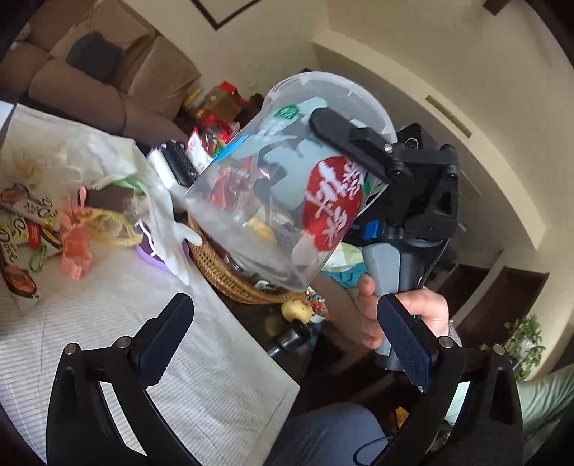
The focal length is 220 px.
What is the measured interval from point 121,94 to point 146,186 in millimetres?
1114

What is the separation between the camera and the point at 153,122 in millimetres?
1025

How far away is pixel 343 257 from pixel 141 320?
47.65 inches

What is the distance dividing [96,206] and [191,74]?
5.455 ft

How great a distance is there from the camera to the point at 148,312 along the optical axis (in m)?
0.263

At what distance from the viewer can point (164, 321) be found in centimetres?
7.8

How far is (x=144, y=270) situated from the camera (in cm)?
31.8

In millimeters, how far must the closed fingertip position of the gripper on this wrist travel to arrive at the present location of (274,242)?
44

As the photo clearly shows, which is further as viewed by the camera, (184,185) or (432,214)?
(184,185)

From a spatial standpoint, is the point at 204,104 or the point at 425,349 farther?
the point at 204,104

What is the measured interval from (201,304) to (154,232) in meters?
0.158

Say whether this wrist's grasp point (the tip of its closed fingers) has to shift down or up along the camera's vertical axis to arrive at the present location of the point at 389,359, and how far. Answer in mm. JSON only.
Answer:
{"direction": "down", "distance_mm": 81}

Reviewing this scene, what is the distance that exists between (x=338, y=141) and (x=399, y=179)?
1.71 inches

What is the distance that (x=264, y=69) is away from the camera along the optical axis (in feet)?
6.898

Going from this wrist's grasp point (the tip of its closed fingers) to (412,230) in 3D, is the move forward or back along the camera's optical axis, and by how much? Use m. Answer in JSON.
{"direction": "forward", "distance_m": 0.025}

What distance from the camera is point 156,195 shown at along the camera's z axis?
1.366ft

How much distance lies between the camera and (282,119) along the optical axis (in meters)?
0.106

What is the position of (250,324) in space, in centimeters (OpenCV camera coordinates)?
(-7.4, 20.1, 44.4)

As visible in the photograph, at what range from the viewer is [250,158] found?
0.101 metres

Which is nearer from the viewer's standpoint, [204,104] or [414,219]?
[414,219]

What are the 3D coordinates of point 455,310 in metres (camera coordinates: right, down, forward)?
(2.578, 1.205, 2.441)

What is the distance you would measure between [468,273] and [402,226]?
13.687ft

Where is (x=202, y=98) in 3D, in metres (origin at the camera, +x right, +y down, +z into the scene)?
(-0.805, -1.301, 1.770)

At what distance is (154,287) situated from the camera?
0.310 m

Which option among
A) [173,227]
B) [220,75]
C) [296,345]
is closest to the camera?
[173,227]

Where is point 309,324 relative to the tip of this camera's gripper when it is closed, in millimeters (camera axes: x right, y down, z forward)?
(79, 263, 529)

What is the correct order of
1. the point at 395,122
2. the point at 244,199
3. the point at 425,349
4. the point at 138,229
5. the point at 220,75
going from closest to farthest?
the point at 425,349
the point at 244,199
the point at 138,229
the point at 220,75
the point at 395,122
